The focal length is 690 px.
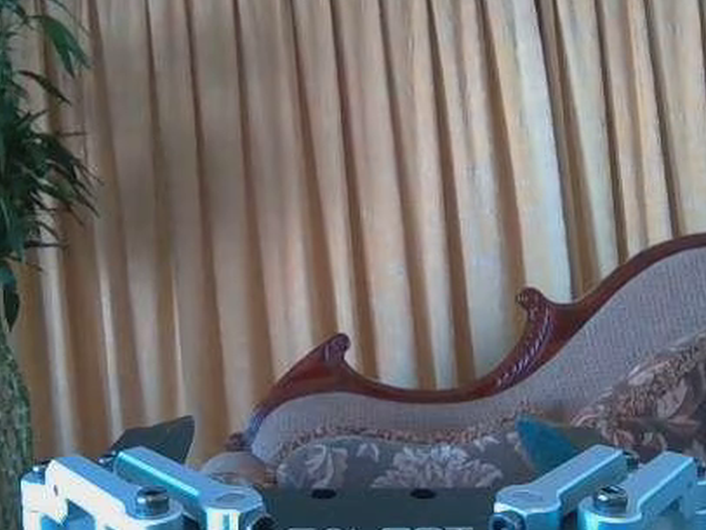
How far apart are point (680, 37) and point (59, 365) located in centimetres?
258.2

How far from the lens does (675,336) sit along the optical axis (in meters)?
1.844

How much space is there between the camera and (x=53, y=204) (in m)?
2.482

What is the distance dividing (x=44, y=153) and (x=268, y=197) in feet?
2.787

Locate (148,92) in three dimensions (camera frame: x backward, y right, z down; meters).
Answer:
(-2.509, -0.758, -0.638)

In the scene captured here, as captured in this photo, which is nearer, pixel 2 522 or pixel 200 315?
pixel 2 522

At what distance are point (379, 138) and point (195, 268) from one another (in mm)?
829

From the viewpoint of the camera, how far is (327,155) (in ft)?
8.243

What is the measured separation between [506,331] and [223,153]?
1.217 m

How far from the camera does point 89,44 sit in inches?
98.31

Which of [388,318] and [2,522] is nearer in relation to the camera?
[2,522]

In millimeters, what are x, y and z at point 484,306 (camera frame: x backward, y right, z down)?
(-2502, 472, 151)

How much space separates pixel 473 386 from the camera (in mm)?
1976

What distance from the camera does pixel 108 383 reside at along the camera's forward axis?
2.486 m

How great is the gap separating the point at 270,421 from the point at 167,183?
3.446 feet

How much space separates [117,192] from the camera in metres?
2.505

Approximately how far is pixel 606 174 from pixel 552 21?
59.3 cm

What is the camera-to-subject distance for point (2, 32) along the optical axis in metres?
1.916

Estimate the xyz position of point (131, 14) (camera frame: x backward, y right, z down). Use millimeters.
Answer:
(-2510, -824, -931)

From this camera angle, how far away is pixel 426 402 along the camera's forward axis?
6.335ft

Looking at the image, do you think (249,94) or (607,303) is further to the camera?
(249,94)
